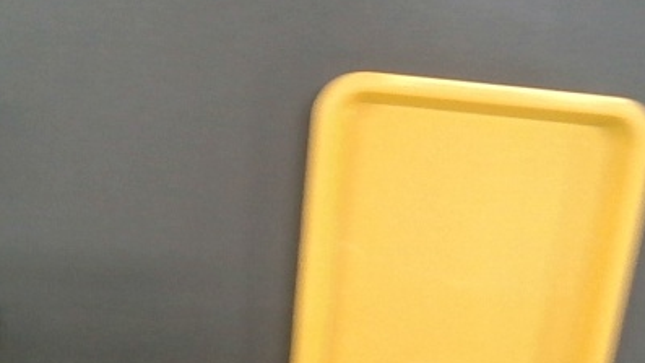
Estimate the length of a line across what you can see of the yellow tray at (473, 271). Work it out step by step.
True size ≈ 27.2 cm
Edge pixels: (297, 261), (627, 295)
Apparent size = sqrt((627 - 297)^2 + (295 - 261)^2) = 332 px
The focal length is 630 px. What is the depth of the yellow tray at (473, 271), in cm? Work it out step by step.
Depth = focal length * true size / apparent size = 630 * 27.2 / 332 = 51.6 cm
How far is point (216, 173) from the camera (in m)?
0.523
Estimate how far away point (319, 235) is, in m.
0.508
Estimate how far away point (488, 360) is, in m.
0.559
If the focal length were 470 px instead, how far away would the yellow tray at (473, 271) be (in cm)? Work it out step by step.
Depth = focal length * true size / apparent size = 470 * 27.2 / 332 = 38.5 cm
